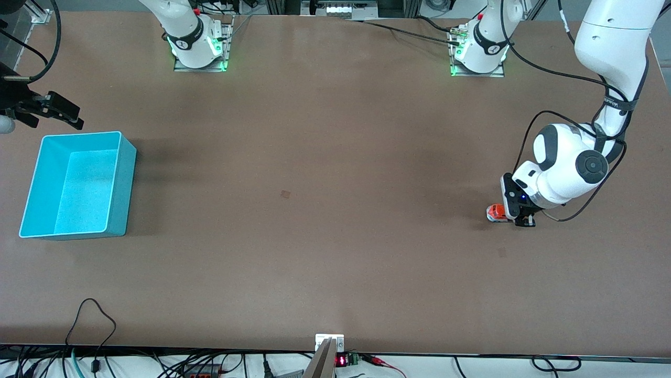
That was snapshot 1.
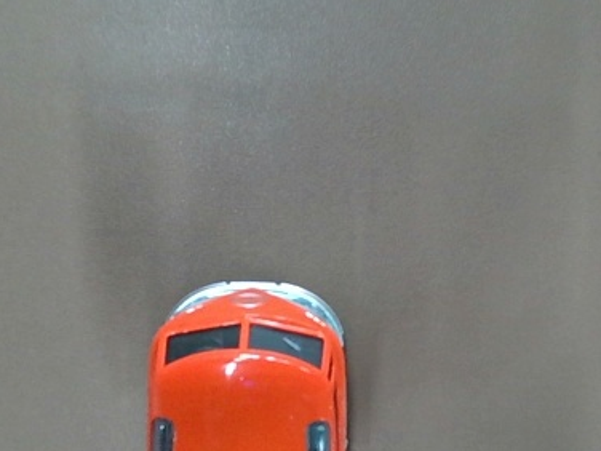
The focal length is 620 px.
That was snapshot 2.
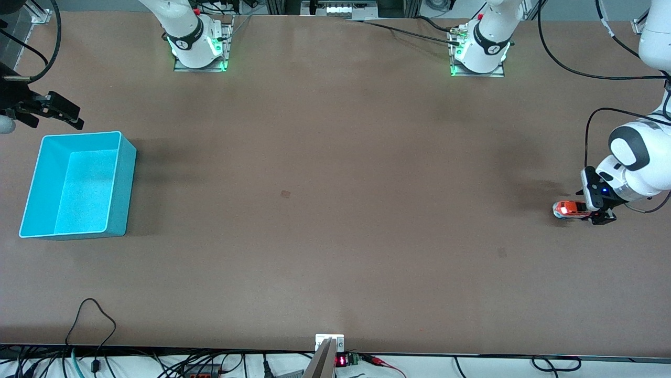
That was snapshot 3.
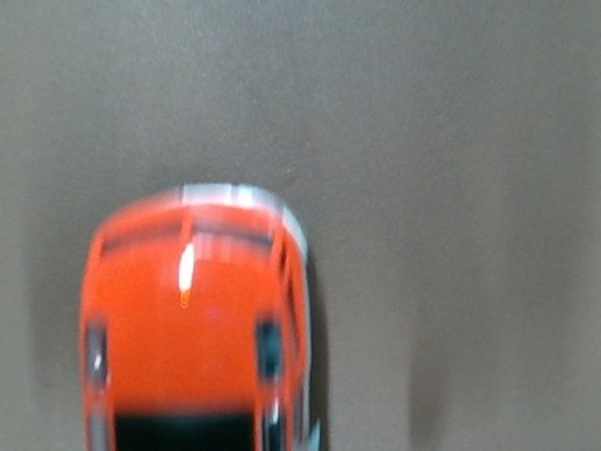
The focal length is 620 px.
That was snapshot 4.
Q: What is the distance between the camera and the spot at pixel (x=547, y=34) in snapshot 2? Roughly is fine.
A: 7 inches
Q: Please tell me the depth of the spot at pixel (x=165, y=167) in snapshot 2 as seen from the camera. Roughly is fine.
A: 7 inches
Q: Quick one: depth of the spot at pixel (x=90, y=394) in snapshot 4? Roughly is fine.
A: 5 inches
